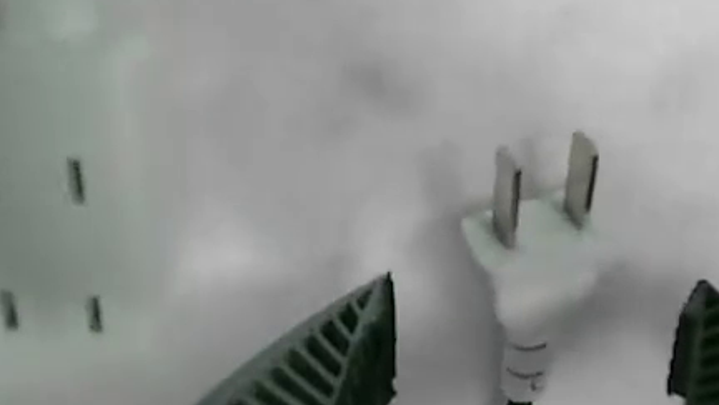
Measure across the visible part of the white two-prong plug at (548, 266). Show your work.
True size ≈ 2.2 cm
Opposite edges: (483, 269), (601, 265)
Size in the image = √((601 − 483)² + (269 − 265)²) = 118 px
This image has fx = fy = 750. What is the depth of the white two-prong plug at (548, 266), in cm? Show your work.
Distance = focal length × true size / size in the image = 750 × 2.2 / 118 = 14.0 cm
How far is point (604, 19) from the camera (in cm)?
13.7
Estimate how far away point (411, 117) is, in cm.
14.0
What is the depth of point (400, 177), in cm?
14.4
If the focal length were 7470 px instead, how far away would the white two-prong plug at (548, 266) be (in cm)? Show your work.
Distance = focal length × true size / size in the image = 7470 × 2.2 / 118 = 139.3 cm
